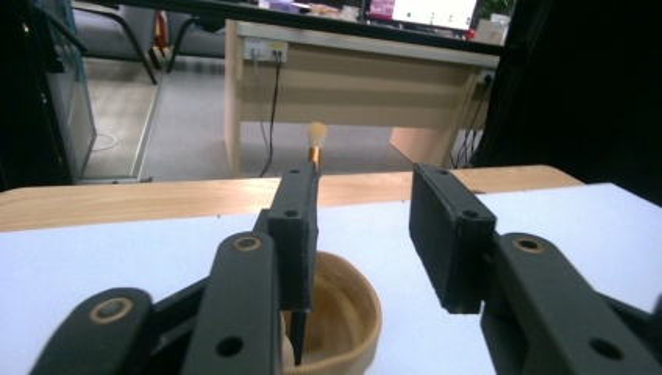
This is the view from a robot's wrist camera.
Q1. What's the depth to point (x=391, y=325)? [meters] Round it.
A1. 0.2 m

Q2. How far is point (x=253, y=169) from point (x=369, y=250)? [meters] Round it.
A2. 1.6 m

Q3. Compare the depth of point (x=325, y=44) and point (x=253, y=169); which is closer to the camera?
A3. Point (x=325, y=44)

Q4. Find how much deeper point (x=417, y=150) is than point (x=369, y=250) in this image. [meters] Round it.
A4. 1.8 m

